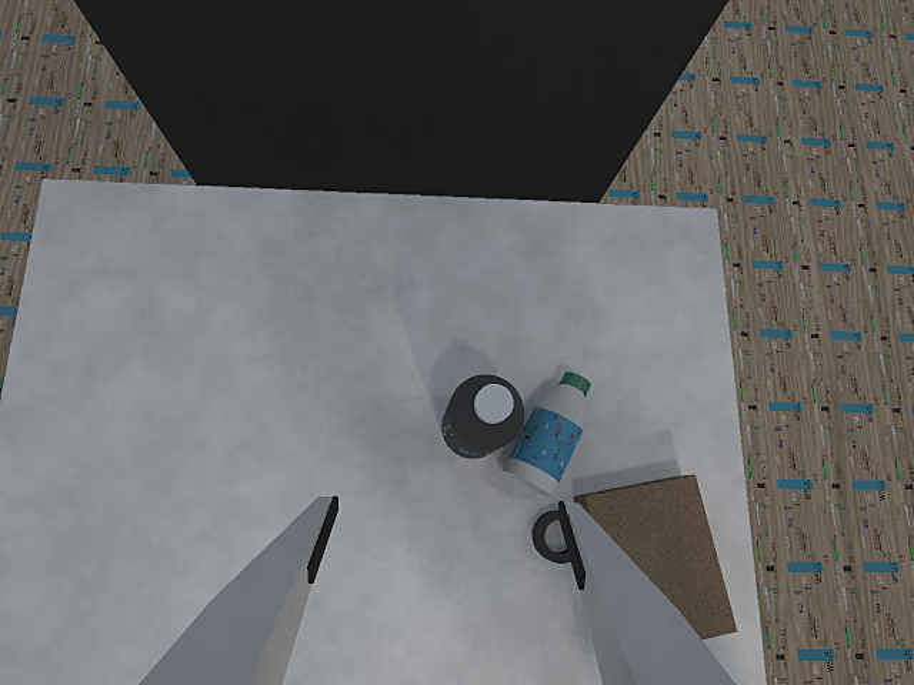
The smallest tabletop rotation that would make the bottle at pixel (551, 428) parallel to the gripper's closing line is 64 deg.
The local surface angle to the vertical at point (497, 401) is 90 deg.
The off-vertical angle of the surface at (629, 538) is 90 deg.
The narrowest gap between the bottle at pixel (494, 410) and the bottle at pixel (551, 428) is 1.2 centimetres.
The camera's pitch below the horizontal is 75 deg.
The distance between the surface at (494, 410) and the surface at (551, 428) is 13.6 centimetres.
